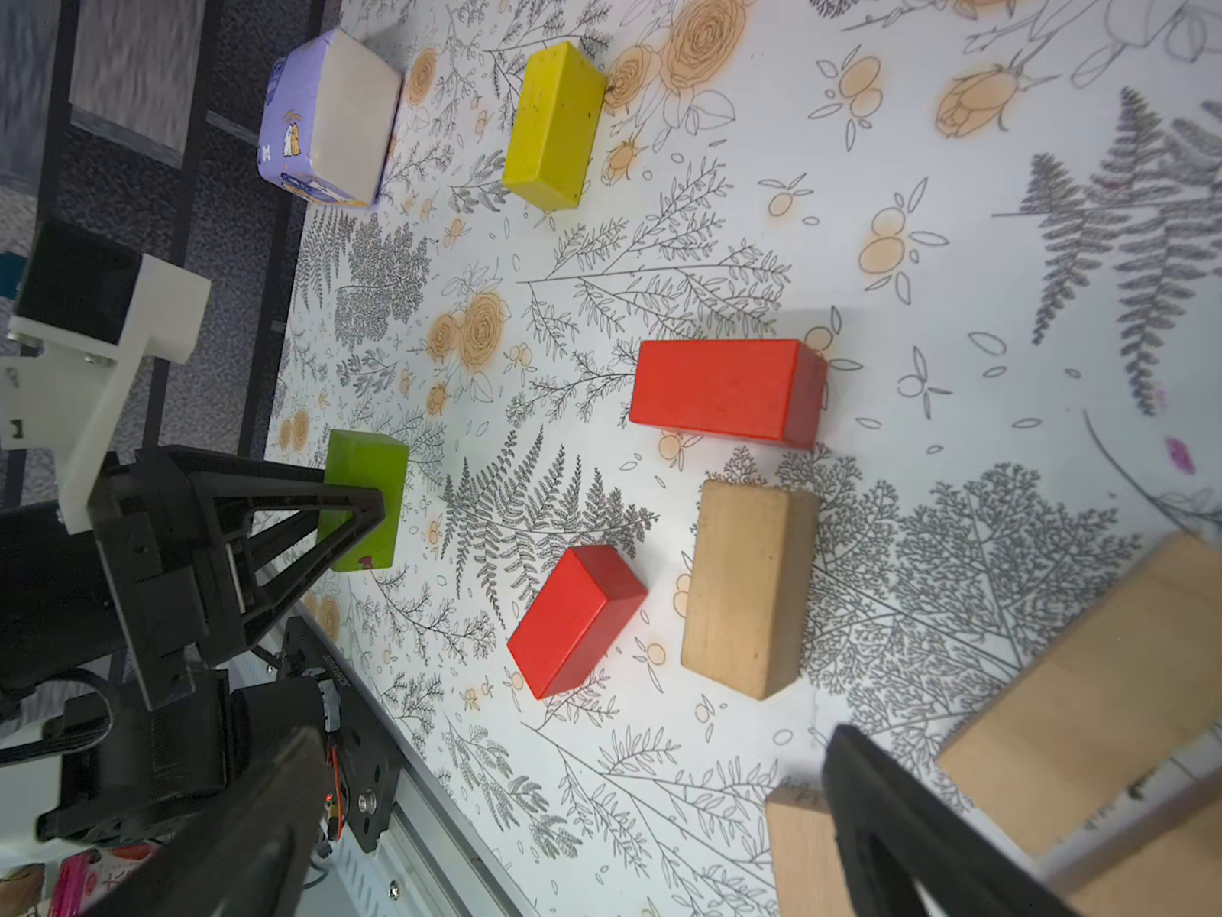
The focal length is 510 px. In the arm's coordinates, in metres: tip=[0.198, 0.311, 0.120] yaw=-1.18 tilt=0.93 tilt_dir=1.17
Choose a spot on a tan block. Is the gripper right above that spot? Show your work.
Tan block: at (755, 523)
Spot straight below the gripper: (758, 675)
Gap right in the image ≈ 0.002 m
Gap up in the image ≈ 0.042 m
Image right, in the arm's axes = (cos(yaw), sin(yaw)) = (cos(-1.18), sin(-1.18)) = (0.381, -0.925)
Image up, in the arm's axes = (-sin(yaw), cos(yaw)) = (0.925, 0.381)
Move = gap right · image right + gap up · image up = 0.002 · (0.381, -0.925) + 0.042 · (0.925, 0.381) = (0.040, 0.014) m
Target = tip + move = (0.198, 0.311) + (0.040, 0.014) = (0.238, 0.325) m
Length of the move = √(0.040² + 0.014²) = 0.042 m
Lined up (within 0.02 m)? 0.042 ≥ 0.02, so no
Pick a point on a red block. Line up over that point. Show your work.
Red block: at (593, 594)
Spot straight below the gripper: (758, 675)
Gap right in the image ≈ -0.064 m
Gap up in the image ≈ 0.018 m
Image right, in the arm's axes = (cos(yaw), sin(yaw)) = (cos(-1.18), sin(-1.18)) = (0.381, -0.925)
Image up, in the arm's axes = (-sin(yaw), cos(yaw)) = (0.925, 0.381)
Move = gap right · image right + gap up · image up = -0.064 · (0.381, -0.925) + 0.018 · (0.925, 0.381) = (-0.008, 0.066) m
Target = tip + move = (0.198, 0.311) + (-0.008, 0.066) = (0.190, 0.377) m
Length of the move = √((-0.008)² + 0.066²) = 0.066 m
Lined up already (within 0.02 m)? 0.066 ≥ 0.02, so no
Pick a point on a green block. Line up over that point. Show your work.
Green block: at (363, 460)
Spot straight below the gripper: (758, 675)
Gap right in the image ≈ -0.164 m
Gap up in the image ≈ 0.071 m
Image right, in the arm's axes = (cos(yaw), sin(yaw)) = (cos(-1.18), sin(-1.18)) = (0.381, -0.925)
Image up, in the arm's axes = (-sin(yaw), cos(yaw)) = (0.925, 0.381)
Move = gap right · image right + gap up · image up = -0.164 · (0.381, -0.925) + 0.071 · (0.925, 0.381) = (0.003, 0.179) m
Target = tip + move = (0.198, 0.311) + (0.003, 0.179) = (0.201, 0.490) m
Length of the move = √(0.003² + 0.179²) = 0.179 m
Lined up already (within 0.02 m)? 0.179 ≥ 0.02, so no
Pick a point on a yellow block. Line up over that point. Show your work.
Yellow block: at (557, 119)
Spot straight below the gripper: (758, 675)
Gap right in the image ≈ -0.085 m
Gap up in the image ≈ 0.221 m
Image right, in the arm's axes = (cos(yaw), sin(yaw)) = (cos(-1.18), sin(-1.18)) = (0.381, -0.925)
Image up, in the arm's axes = (-sin(yaw), cos(yaw)) = (0.925, 0.381)
Move = gap right · image right + gap up · image up = -0.085 · (0.381, -0.925) + 0.221 · (0.925, 0.381) = (0.172, 0.163) m
Target = tip + move = (0.198, 0.311) + (0.172, 0.163) = (0.370, 0.474) m
Length of the move = √(0.172² + 0.163²) = 0.237 m
Lined up already (within 0.02 m)? 0.237 ≥ 0.02, so no
